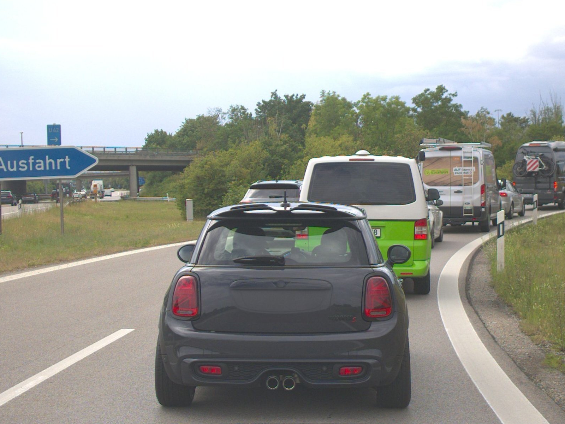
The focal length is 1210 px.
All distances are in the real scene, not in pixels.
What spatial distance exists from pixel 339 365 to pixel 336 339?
0.27m

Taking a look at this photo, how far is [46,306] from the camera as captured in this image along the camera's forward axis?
15.3 metres

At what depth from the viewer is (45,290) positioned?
17.3 metres

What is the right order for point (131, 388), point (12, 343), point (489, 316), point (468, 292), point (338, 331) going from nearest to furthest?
point (338, 331) < point (131, 388) < point (12, 343) < point (489, 316) < point (468, 292)

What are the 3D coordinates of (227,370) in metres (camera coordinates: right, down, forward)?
(-0.35, 1.01, 7.76)

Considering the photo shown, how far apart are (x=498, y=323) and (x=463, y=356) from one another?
3.28 m

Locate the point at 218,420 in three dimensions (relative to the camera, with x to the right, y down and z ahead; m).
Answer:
(-0.42, 1.37, 8.00)

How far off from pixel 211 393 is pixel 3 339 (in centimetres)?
433

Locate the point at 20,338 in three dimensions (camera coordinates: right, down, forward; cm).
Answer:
(-262, 126, 1216)

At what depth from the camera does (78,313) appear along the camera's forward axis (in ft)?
47.4

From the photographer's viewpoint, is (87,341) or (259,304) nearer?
(259,304)

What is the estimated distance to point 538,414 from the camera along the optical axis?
27.0 ft

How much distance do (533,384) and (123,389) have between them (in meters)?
3.17

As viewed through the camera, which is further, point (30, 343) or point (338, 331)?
point (30, 343)

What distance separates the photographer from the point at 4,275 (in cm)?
1968

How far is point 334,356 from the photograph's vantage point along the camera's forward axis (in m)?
7.79

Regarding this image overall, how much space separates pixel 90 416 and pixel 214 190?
61677 mm

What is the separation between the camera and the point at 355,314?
7.83 m

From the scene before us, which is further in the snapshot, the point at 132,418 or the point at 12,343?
the point at 12,343

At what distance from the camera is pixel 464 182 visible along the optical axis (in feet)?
112

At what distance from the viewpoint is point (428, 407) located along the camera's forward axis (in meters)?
8.44

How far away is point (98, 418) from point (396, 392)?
198 centimetres

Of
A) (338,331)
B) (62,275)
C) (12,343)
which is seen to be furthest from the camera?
(62,275)
